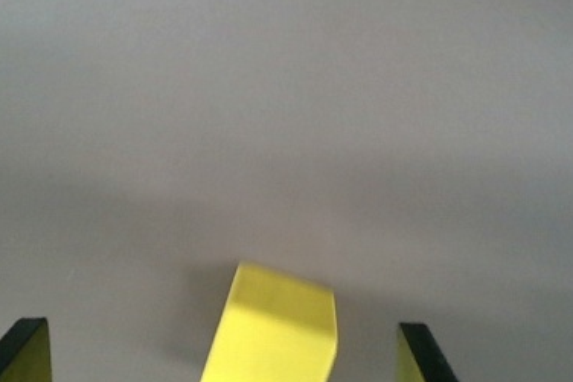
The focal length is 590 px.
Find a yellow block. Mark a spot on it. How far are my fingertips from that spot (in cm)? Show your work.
Where the fingertips would meet: at (228, 337), depth: about 16.4 cm
Yellow block: at (275, 344), depth: about 24.4 cm
Ahead = object depth - fingertip depth = 24.4 - 16.4 = 8.0 cm
Right of the fingertips: about 1.4 cm
Down from the fingertips: about 3.2 cm
Distance = sqrt(ahead^2 + right^2 + down^2) = sqrt(8.0^2 + 1.4^2 + 3.2^2) = 8.7 cm
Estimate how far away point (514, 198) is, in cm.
27.2
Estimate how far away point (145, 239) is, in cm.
29.0
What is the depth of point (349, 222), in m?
0.280
